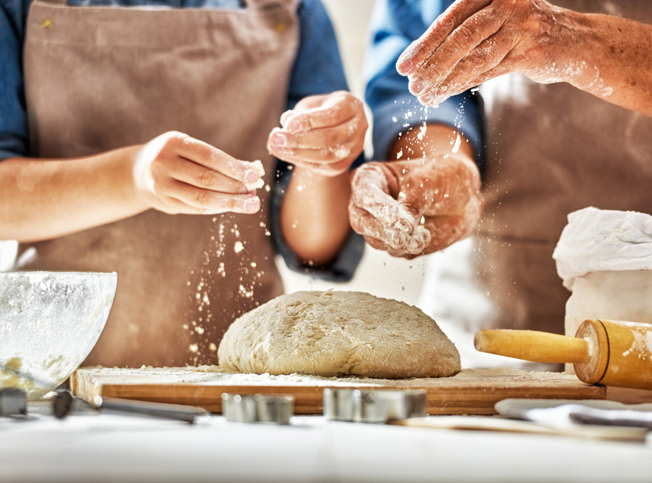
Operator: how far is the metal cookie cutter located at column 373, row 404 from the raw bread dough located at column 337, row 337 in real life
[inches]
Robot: I get 5.2 inches.
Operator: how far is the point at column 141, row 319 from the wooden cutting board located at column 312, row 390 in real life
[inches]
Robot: I get 16.6 inches.
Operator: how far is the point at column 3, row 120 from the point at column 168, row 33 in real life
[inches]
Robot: I get 8.4 inches.
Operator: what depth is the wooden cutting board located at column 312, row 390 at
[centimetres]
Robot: Its depth is about 74.0 centimetres.
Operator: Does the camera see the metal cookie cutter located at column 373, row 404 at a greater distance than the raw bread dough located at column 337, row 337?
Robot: Nope.
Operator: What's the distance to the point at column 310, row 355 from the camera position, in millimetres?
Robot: I'd estimate 796 millimetres.
